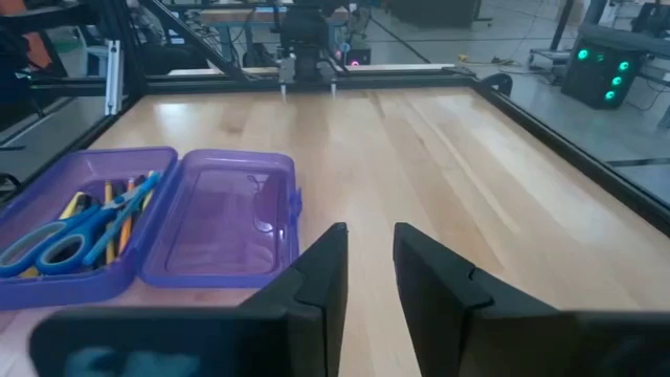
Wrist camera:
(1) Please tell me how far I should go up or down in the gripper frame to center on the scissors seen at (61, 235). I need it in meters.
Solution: 0.09 m down
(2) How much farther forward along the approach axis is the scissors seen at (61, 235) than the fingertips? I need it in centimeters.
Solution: 18 cm
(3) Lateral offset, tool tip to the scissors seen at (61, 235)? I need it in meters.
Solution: 0.26 m to the left
